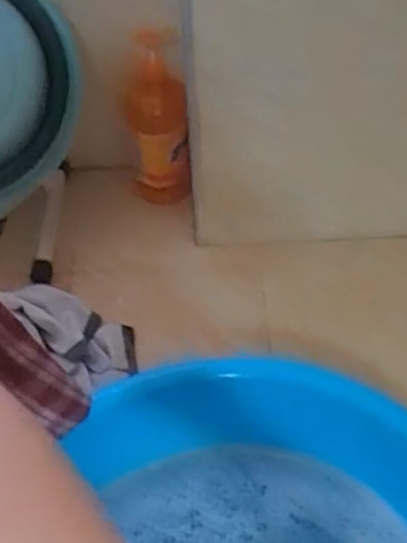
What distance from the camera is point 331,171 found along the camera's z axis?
39.41 inches

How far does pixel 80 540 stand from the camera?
221 mm

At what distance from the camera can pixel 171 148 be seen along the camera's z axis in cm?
105.2

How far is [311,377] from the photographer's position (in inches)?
25.89

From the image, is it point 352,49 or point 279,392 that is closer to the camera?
point 279,392

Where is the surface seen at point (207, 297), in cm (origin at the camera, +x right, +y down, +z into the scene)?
(0.7, 4.1, 100.6)

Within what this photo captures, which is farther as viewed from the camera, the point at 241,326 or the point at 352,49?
the point at 241,326

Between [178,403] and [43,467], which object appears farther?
[178,403]

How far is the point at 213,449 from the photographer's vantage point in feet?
2.25

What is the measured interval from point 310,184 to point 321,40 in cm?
22.3

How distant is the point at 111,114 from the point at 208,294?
13.47 inches

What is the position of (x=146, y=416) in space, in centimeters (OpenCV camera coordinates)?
(-6.1, 15.4, 68.0)

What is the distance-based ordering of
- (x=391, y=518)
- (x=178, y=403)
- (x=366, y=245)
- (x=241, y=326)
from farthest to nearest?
(x=366, y=245)
(x=241, y=326)
(x=178, y=403)
(x=391, y=518)

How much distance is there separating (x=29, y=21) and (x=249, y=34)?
31.2cm

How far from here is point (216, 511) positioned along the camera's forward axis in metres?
0.66

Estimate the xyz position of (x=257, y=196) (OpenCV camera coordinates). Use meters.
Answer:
(0.085, -0.117, 1.022)

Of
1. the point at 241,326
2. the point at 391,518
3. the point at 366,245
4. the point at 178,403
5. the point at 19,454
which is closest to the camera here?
the point at 19,454

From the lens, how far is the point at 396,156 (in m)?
1.03

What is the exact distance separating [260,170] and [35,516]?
32.65 inches

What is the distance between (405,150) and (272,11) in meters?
0.36

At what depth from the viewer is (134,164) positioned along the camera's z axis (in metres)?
1.12

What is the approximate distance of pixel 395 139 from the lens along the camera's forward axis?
1.00 meters

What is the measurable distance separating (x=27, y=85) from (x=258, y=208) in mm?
384
